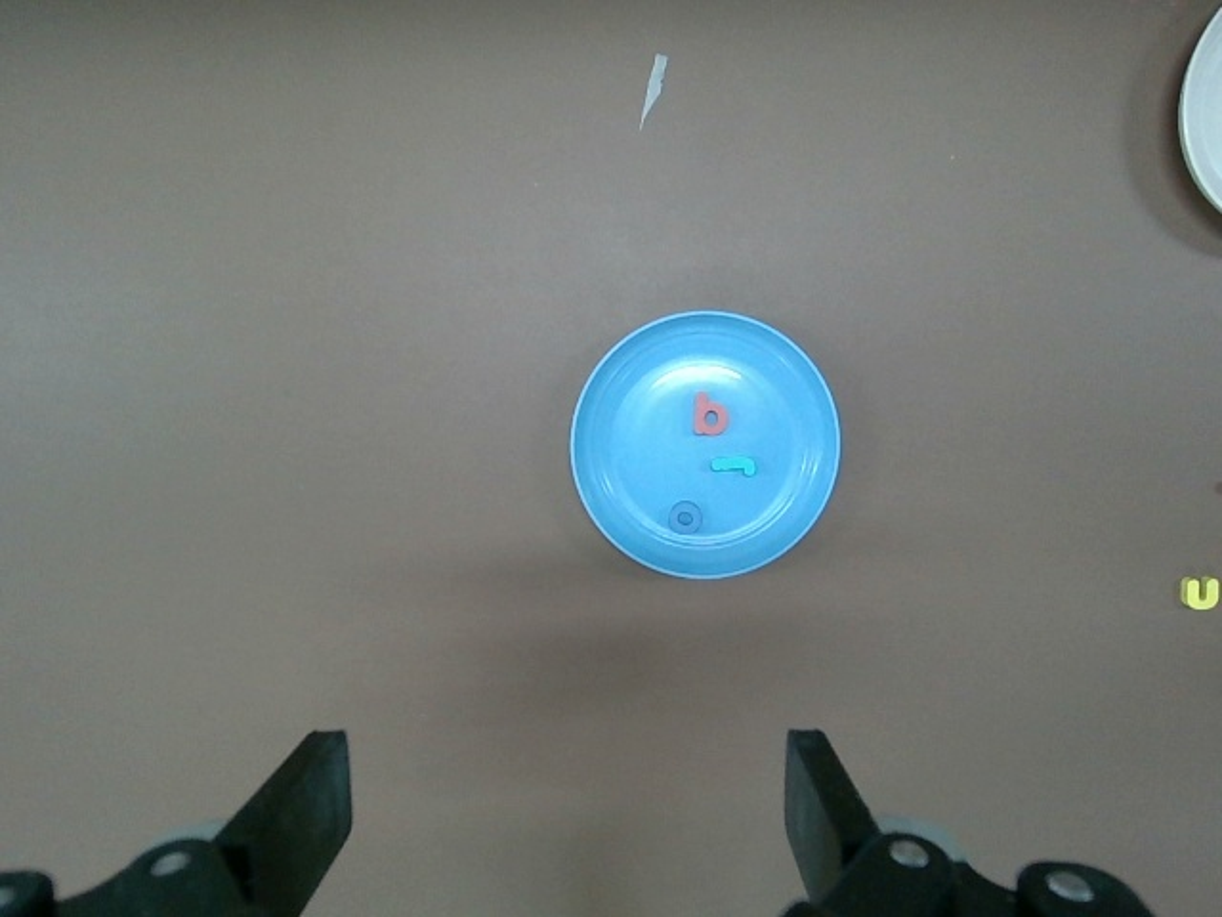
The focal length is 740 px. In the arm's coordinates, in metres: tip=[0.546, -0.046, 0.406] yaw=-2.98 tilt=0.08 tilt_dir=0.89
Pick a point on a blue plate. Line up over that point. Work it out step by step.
Blue plate: at (631, 480)
Spot straight below the gripper: (634, 474)
Offset right in the image ≈ -0.003 m
Offset up in the image ≈ -0.005 m
Image right, in the arm's axes = (cos(yaw), sin(yaw)) = (cos(-2.98), sin(-2.98)) = (-0.987, -0.161)
Image up, in the arm's axes = (-sin(yaw), cos(yaw)) = (0.161, -0.987)
Move = offset right * image right + offset up * image up = -0.003 * (-0.987, -0.161) + (-0.005) * (0.161, -0.987) = (0.002, 0.005) m
Goal = tip + move = (0.546, -0.046) + (0.002, 0.005) = (0.548, -0.041) m
Distance to move = sqrt(0.002^2 + 0.005^2) = 0.005 m
Lined up to begin with (within 0.02 m)? 0.005 < 0.02, so yes
